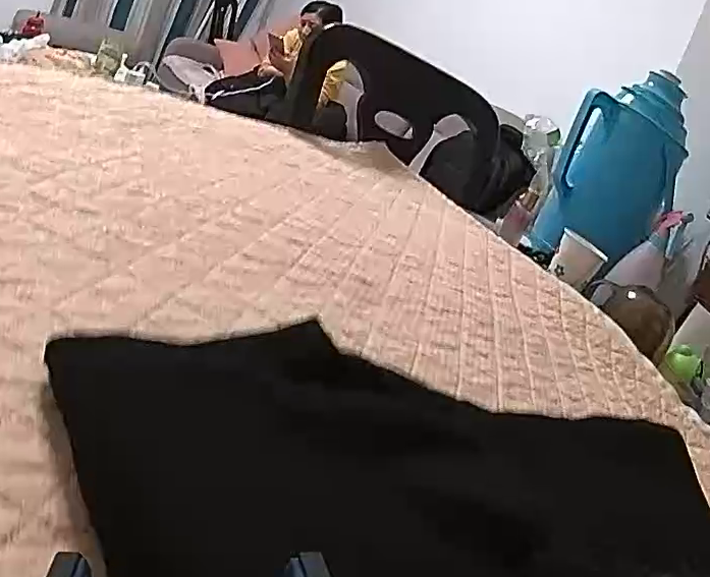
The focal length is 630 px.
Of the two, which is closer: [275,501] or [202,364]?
[275,501]

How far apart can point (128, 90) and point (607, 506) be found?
61.3 centimetres

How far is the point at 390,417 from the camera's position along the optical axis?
0.249m

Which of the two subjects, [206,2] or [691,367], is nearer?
[691,367]

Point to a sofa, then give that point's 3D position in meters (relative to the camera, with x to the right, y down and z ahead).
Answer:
[182, 68], at (-0.886, -1.260, 3.283)

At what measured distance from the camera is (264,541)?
0.533 feet

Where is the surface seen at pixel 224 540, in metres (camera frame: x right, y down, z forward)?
(-0.033, 0.068, 0.156)

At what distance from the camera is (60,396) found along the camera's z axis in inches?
6.95

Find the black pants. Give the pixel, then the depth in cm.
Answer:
(353, 509), 19.4 cm

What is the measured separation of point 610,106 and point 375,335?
2.252ft

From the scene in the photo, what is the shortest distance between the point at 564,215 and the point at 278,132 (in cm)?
43.4

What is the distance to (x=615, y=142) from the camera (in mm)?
854

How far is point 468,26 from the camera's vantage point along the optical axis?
10.031ft

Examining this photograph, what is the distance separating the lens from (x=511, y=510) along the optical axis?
23.1 cm

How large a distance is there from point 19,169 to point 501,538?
1.079 ft

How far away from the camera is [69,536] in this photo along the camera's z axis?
146 mm

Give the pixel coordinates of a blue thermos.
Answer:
(616, 174)

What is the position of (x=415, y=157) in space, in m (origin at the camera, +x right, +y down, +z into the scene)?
(0.103, -0.211, 0.999)

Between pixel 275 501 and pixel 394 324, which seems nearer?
pixel 275 501

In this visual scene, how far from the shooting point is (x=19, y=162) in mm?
346
